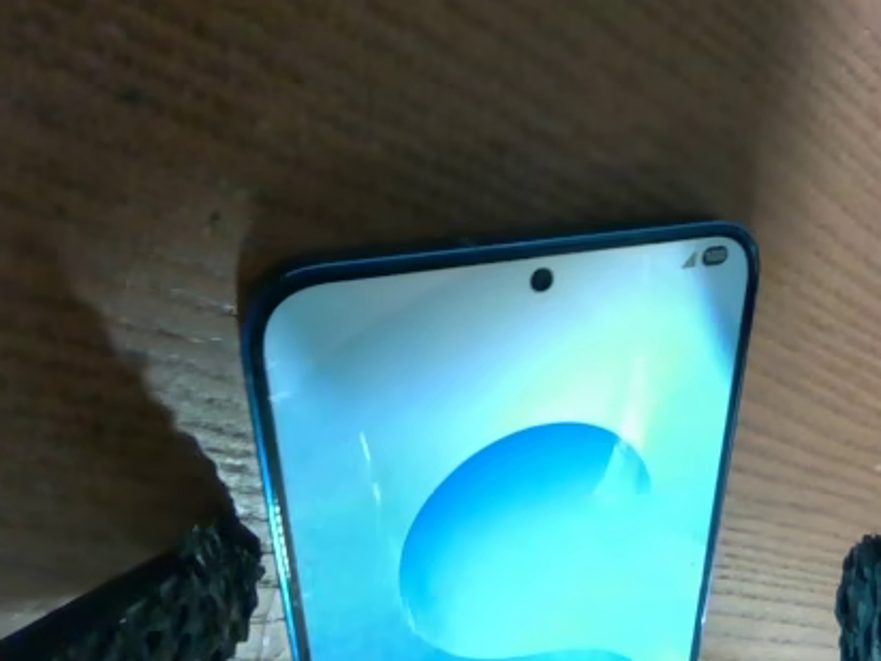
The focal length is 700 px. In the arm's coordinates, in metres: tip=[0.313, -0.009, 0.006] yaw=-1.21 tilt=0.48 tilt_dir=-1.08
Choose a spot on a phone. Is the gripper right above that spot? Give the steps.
Phone: pixel (497, 383)
Where the gripper would land: (499, 527)
Offset right in the picture: about 0.000 m
Offset up in the picture: about 0.025 m
Picture right, in the arm's axes = (cos(yaw), sin(yaw)) = (cos(-1.21), sin(-1.21)) = (0.353, -0.936)
Picture up, in the arm's axes = (-sin(yaw), cos(yaw)) = (0.936, 0.353)
Move = offset right * picture right + offset up * picture up = 0.000 * (0.353, -0.936) + 0.025 * (0.936, 0.353) = (0.023, 0.009) m
Target = tip + move = (0.313, -0.009) + (0.023, 0.009) = (0.336, 0.000) m
Length of the move = sqrt(0.023^2 + 0.009^2) = 0.025 m
Lined up (within 0.02 m)? 0.025 >= 0.02, so no
